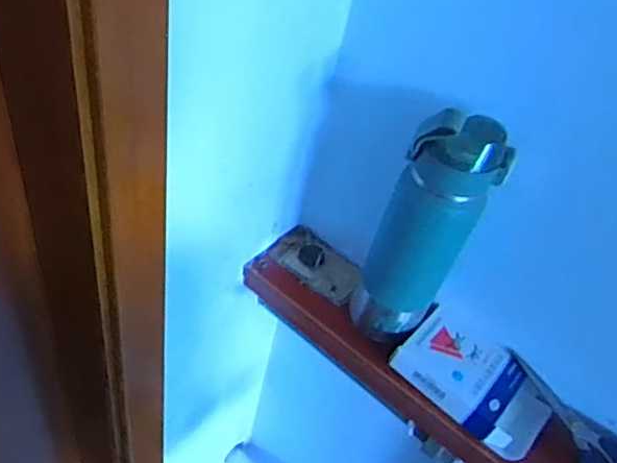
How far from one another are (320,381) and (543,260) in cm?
59.6

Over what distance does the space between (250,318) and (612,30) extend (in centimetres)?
55.6

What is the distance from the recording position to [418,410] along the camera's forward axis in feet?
2.05

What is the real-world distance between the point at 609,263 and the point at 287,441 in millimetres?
760

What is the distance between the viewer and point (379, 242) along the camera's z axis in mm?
595

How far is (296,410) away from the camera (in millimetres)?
1109

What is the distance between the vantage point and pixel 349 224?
711 mm

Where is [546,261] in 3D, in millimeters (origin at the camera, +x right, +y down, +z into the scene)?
(215, 27, 574)

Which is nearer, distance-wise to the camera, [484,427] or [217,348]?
[484,427]

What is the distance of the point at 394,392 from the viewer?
638 millimetres

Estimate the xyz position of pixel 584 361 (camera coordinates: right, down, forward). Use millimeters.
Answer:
(264, 126, 614)

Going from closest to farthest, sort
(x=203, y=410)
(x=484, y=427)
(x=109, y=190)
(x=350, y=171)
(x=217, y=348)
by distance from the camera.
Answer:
(x=109, y=190) < (x=484, y=427) < (x=350, y=171) < (x=217, y=348) < (x=203, y=410)

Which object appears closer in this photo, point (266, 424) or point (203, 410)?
point (203, 410)

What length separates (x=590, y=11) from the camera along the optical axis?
16.13 inches

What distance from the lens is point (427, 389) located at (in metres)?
0.62

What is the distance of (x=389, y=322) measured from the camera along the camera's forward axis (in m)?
0.65

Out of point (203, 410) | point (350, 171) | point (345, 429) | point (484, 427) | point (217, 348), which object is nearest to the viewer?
point (484, 427)

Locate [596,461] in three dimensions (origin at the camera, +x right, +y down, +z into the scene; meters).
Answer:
(0.269, 0.218, 0.600)

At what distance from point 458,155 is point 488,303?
0.20m

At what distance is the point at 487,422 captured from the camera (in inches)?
23.72

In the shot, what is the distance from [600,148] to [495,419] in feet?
0.92

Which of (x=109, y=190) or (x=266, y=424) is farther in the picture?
(x=266, y=424)

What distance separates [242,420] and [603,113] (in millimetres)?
914
